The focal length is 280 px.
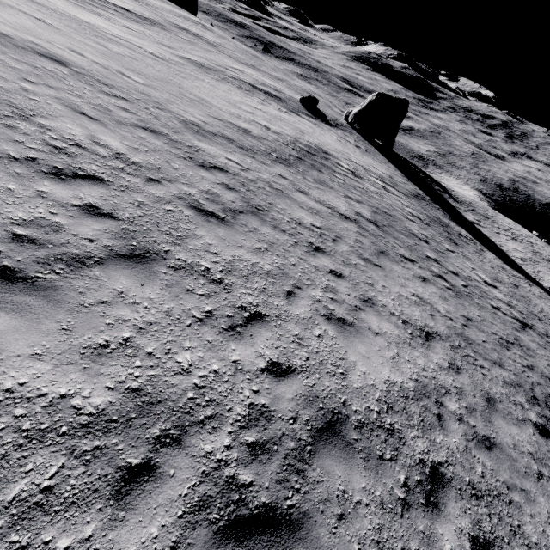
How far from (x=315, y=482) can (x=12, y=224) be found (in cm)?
539

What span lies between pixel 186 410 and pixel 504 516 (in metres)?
6.14

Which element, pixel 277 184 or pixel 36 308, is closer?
pixel 36 308

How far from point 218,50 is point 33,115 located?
142ft

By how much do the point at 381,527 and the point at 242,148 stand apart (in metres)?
12.6

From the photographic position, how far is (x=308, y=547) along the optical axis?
3.08 m

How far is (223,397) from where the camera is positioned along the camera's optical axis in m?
3.72

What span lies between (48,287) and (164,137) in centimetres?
682

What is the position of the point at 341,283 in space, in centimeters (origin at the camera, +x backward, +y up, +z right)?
(-776, -23, 188)

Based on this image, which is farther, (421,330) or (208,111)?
(208,111)

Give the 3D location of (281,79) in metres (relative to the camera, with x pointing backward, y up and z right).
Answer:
(-42.56, 30.26, 1.00)

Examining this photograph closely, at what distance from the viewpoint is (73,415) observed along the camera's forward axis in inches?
107

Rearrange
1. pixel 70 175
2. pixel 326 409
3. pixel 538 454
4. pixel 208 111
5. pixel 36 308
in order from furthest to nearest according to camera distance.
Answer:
pixel 208 111 → pixel 538 454 → pixel 70 175 → pixel 326 409 → pixel 36 308

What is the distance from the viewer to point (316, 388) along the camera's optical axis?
4676 millimetres

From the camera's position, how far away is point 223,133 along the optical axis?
1223cm

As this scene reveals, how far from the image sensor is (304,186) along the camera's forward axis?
12.4 metres

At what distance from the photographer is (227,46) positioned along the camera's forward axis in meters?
45.2

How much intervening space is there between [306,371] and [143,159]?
6357 mm

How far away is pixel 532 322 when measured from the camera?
15484mm

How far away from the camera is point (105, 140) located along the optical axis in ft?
21.6

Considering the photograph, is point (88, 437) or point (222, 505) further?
point (222, 505)

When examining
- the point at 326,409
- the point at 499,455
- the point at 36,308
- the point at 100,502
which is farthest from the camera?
the point at 499,455

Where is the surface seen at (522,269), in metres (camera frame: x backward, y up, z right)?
(-27.22, 0.55, 24.54)
